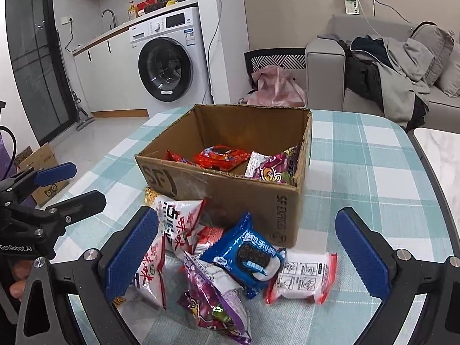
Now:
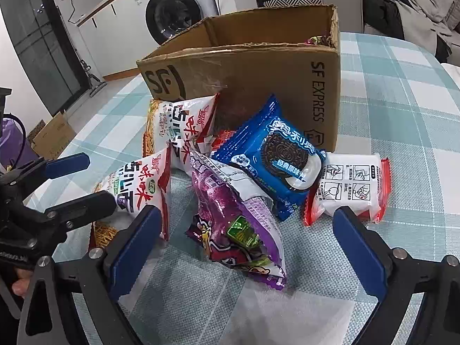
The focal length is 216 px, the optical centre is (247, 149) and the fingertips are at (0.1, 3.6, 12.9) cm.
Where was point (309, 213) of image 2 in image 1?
[269, 296]
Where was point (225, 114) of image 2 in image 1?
[208, 212]
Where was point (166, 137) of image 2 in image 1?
[161, 227]
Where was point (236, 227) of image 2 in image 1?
[217, 310]
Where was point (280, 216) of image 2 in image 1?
[248, 296]
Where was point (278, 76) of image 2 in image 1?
[251, 199]
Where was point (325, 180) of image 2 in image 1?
[282, 274]
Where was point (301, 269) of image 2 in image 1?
[262, 332]
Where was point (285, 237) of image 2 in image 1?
[251, 310]
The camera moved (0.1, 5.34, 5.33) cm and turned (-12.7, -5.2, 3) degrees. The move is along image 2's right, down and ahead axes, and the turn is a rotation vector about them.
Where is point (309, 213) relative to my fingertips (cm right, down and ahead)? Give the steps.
In image 1: (269, 296)
Lens distortion: too large to triangulate
Depth by eye ~ 14.5 cm
Right of the camera ~ 4.4 cm
Down from the camera ~ 4.6 cm
Offset = (right, down, depth) - fingertips = (4.4, 4.6, 14.5) - (0.1, 3.6, 12.9) = (4.3, 1.0, 1.6) cm
Would closing now pinch that exact spot? maybe
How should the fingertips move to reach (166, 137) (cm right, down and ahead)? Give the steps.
In image 1: (161, 227)
Lens distortion: too large to triangulate
Depth by eye ~ 18.9 cm
Right of the camera ~ -7.5 cm
Down from the camera ~ -1.2 cm
Offset = (right, down, depth) - fingertips = (-7.5, -1.2, 18.9) - (0.1, 3.6, 12.9) = (-7.6, -4.8, 6.0) cm
Would closing now pinch that exact spot? no
